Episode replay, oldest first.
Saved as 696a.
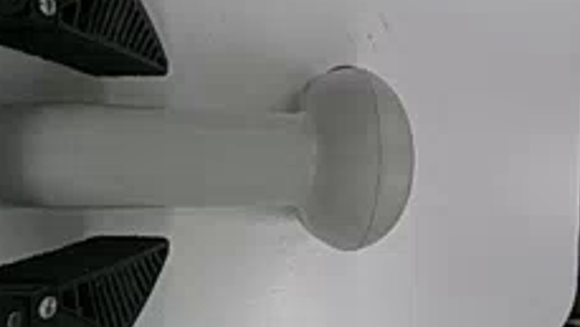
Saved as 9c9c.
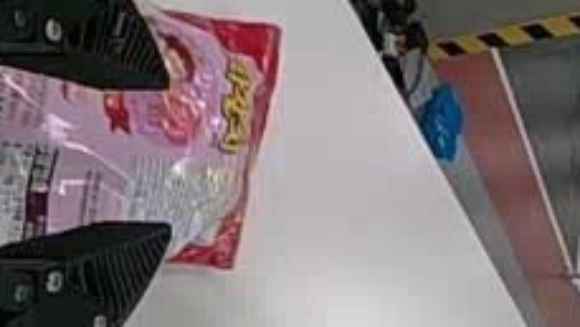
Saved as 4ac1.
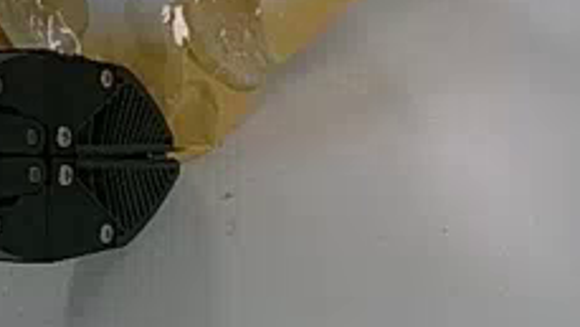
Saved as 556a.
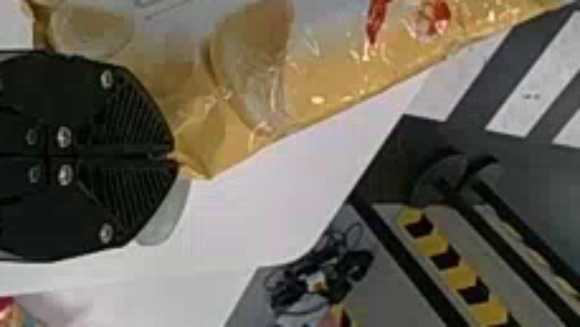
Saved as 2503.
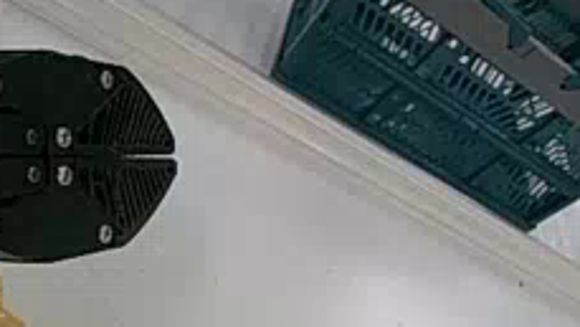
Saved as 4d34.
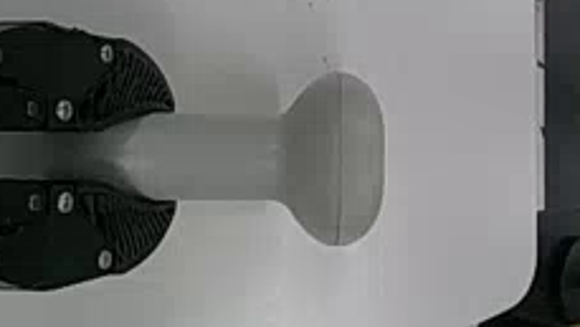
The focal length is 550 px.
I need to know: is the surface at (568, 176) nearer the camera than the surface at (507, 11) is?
No.
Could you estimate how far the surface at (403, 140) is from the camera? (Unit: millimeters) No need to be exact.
333 mm.
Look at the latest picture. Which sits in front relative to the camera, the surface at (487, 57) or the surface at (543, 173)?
The surface at (487, 57).
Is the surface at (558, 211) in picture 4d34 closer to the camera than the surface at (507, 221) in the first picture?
No.
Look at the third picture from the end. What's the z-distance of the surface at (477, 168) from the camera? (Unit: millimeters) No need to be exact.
2580 mm.
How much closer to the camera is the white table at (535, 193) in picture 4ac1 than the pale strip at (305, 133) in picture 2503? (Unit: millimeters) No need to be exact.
170 mm.
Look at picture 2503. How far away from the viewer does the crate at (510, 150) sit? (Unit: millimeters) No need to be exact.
441 mm.
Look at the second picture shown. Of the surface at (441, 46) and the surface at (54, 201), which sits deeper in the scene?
The surface at (441, 46).
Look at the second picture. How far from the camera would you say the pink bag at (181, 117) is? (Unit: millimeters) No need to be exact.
325 mm.
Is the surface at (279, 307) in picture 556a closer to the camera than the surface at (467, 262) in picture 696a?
No.
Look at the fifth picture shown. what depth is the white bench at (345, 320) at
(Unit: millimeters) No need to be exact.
349 mm.
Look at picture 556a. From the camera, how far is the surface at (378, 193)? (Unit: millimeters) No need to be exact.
2286 mm.
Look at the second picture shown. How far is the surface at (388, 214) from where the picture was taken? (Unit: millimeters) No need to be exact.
640 mm.
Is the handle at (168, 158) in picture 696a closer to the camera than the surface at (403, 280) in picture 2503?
Yes.
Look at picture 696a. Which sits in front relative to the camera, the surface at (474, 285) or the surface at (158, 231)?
The surface at (158, 231).
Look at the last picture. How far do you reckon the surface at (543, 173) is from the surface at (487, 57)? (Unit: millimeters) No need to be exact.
1644 mm.
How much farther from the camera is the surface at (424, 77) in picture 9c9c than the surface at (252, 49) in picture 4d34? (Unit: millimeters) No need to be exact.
2057 mm.
